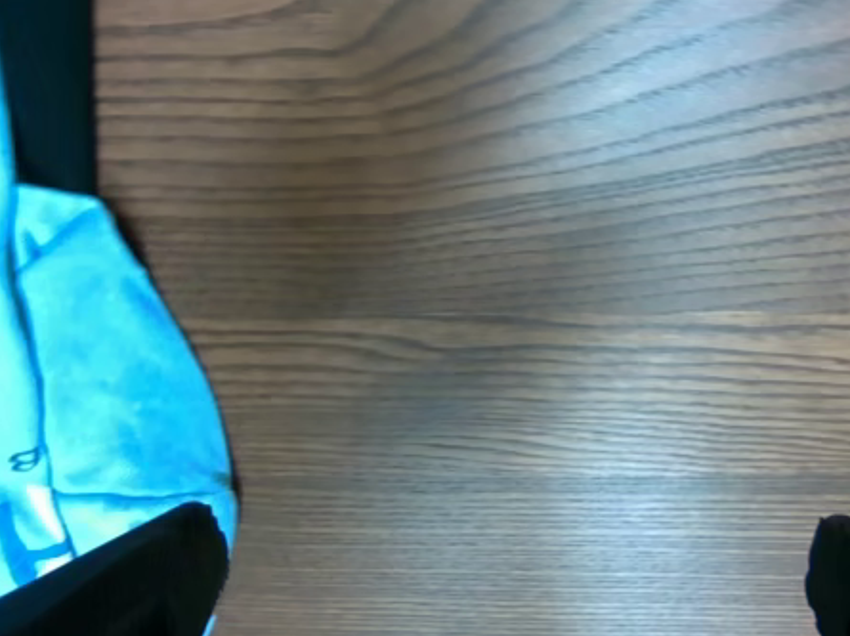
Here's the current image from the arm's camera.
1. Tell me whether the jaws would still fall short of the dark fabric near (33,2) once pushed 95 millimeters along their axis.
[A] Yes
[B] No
[A] Yes
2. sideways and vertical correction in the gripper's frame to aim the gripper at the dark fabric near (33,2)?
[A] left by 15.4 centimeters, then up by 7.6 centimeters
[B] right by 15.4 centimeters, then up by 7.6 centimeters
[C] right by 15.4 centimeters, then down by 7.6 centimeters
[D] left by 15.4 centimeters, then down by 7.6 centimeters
[A] left by 15.4 centimeters, then up by 7.6 centimeters
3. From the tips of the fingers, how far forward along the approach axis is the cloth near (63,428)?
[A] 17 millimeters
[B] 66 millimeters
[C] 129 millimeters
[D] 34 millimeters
[C] 129 millimeters
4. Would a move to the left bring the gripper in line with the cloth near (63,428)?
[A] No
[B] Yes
[B] Yes
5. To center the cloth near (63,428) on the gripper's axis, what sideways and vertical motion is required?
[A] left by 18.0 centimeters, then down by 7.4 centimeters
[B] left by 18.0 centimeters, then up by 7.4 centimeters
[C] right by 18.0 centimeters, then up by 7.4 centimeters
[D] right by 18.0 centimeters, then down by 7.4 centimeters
[A] left by 18.0 centimeters, then down by 7.4 centimeters
